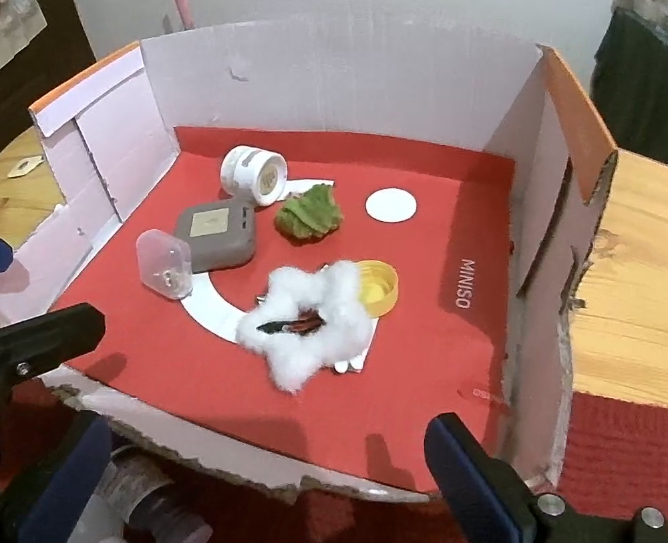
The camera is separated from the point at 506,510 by 69 mm.
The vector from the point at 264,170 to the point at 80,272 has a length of 142 mm.
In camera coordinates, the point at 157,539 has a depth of 121 mm.
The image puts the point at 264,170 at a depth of 248 mm.
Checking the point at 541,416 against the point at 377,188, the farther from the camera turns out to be the point at 377,188.
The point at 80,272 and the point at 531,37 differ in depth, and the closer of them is the point at 80,272.
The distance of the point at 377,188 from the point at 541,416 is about 183 mm.
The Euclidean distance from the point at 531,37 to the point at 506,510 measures 1291 mm.
